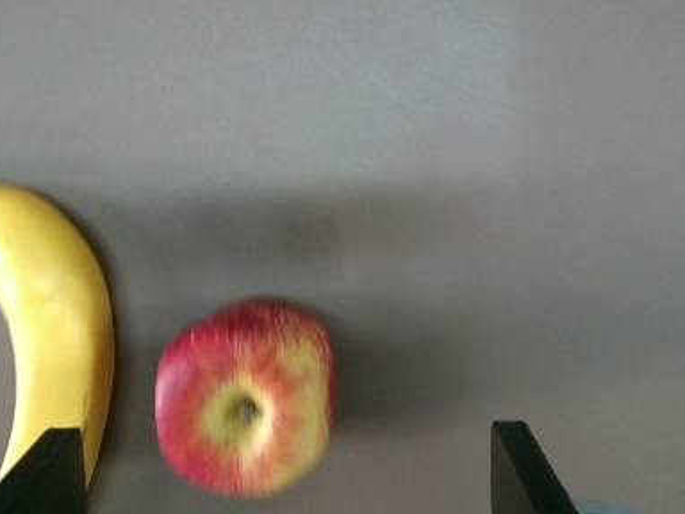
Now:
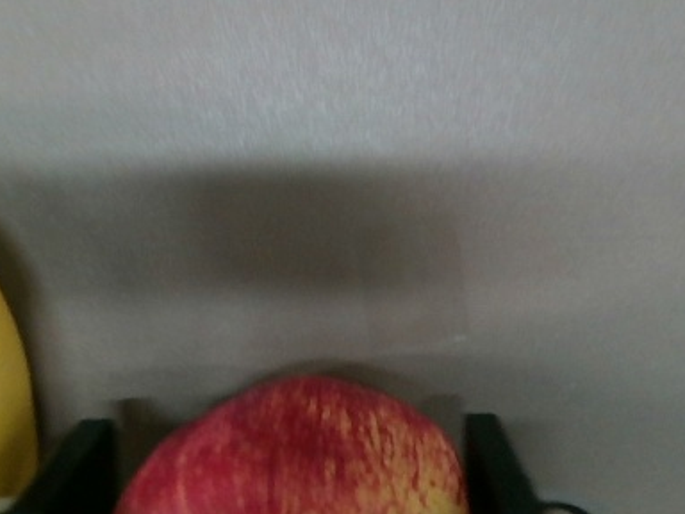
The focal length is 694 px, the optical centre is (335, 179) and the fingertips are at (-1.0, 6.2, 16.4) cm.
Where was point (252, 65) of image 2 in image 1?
[224, 139]
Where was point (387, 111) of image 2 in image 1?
[298, 162]
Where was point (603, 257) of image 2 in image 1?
[415, 238]
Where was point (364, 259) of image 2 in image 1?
[287, 241]
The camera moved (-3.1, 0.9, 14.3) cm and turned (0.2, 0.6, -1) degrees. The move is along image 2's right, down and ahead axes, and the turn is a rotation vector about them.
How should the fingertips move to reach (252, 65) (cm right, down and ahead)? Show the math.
Match in image 1: (224, 139)
Lens distortion: small
Without the rotation = (224, 139) rotated by (-0.2, -0.6, 1) degrees = (217, 139)
Shift in y = 139 − 65 = 74 px
Pixels from centre = 139 − 179 = -40 px
Depth = (focal length × move down − pixels from centre × move ahead) ÷ shift = (694 × 0.9 − (-40) × 14.3) ÷ 74 = (624.6 − (-572)) ÷ 74 = 1196.6 ÷ 74 = 16.2 cm
Right of the camera = (x − centre x) × depth ÷ focal length = (252 − 335) × 16.2 ÷ 694 = -1.9 cm
Down from the camera = (y − centre y) × depth ÷ focal length = (65 − 179) × 16.2 ÷ 694 = -2.7 cm
Offset = (right, down, depth) − fingertips = (-1.9, -2.7, 16.2) − (-1.0, 6.2, 16.4) = (-0.9, -8.9, -0.2) cm
Between the fingers? no
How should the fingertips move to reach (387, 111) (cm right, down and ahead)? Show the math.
Match in image 1: (298, 162)
Lens distortion: small
Without the rotation = (298, 162) rotated by (-0.2, -0.6, 1) degrees = (291, 164)
Shift in x = 291 − 387 = -96 px
Pixels from centre = 291 − 335 = -44 px
Depth = (focal length × move right − pixels from centre × move ahead) ÷ shift = (694 × (-3.1) − (-44) × 14.3) ÷ (-96) = (-2151.4 − (-629.2)) ÷ (-96) = -1522.2 ÷ (-96) = 15.9 cm
Right of the camera = (x − centre x) × depth ÷ focal length = (387 − 335) × 15.9 ÷ 694 = 1.2 cm
Down from the camera = (y − centre y) × depth ÷ focal length = (111 − 179) × 15.9 ÷ 694 = -1.6 cm
Offset = (right, down, depth) − fingertips = (1.2, -1.6, 15.9) − (-1.0, 6.2, 16.4) = (2.2, -7.8, -0.5) cm
Between the fingers? no
